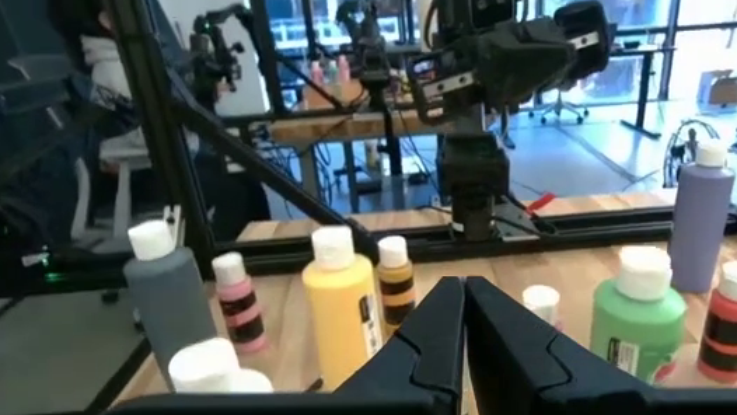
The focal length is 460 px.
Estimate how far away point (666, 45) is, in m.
4.375
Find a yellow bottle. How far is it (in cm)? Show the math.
Location: (339, 282)
Opposite edges: (311, 311), (375, 299)
Size in pixels = √((375 - 311)² + (311 - 299)²) = 65 px
Physical size ≈ 4.4 cm
Depth = focal length · physical size / size in pixels = 460 · 4.4 / 65 = 31.1 cm
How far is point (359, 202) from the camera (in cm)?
279.1
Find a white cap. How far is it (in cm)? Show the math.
Location: (645, 274)
Opposite edges: (641, 300), (647, 247)
Size in pixels = √((647 - 641)² + (300 - 247)²) = 53 px
Physical size ≈ 3.0 cm
Depth = focal length · physical size / size in pixels = 460 · 3.0 / 53 = 26.0 cm
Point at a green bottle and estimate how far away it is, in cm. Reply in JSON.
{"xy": [638, 304], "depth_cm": 25.5}
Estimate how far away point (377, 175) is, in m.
3.010
